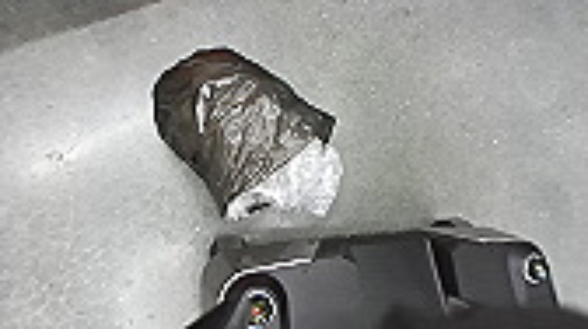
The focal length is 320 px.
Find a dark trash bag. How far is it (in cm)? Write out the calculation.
Position in the image: (236, 120)
Edge pixels: (189, 57), (277, 165)
Size in the image = sqrt((277 - 189)**2 + (165 - 57)**2) = 139 px
True size ~ 25.6 cm
Depth = focal length * true size / size in the image = 320 * 25.6 / 139 = 58.9 cm
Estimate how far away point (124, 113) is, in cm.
71.8
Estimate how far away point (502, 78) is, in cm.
107.3
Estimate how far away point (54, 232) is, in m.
0.663
